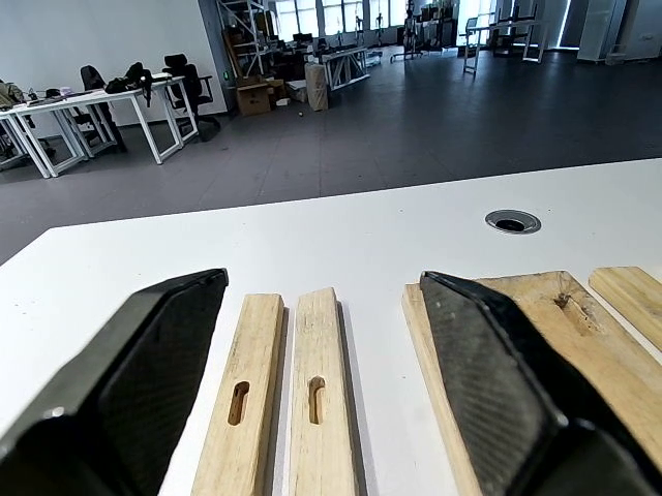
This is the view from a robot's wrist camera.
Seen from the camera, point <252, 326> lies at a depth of 25.7cm.
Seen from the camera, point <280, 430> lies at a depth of 20.6cm.
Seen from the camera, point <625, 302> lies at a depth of 24.3cm.
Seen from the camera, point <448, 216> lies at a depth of 40.3cm.
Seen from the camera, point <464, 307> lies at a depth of 7.1cm.
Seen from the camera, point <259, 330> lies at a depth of 25.4cm.
